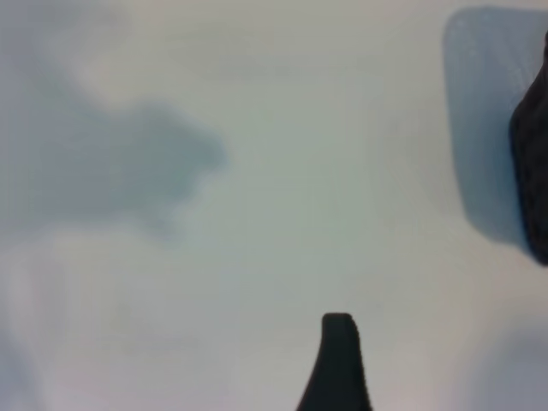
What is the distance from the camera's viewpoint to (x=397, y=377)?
0.31 meters

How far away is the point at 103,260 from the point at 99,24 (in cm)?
15.6

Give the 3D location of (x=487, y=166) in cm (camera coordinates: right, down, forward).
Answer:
(15.4, -2.0, 33.0)

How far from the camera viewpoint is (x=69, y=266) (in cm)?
27.4

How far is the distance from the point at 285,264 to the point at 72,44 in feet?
0.66

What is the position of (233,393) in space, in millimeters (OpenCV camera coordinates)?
(-30, 129, 288)

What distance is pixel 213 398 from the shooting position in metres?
0.28

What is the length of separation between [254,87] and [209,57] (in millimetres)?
37

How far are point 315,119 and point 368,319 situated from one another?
0.14 metres

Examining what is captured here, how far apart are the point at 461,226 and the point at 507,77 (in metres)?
0.12

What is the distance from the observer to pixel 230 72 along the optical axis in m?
0.31

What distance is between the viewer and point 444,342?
0.32m

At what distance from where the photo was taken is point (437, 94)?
1.084 feet

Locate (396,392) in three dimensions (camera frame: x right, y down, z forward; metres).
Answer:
(0.081, 0.137, 0.307)

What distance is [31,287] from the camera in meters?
0.27

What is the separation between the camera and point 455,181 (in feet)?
1.07

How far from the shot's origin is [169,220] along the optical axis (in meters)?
0.28
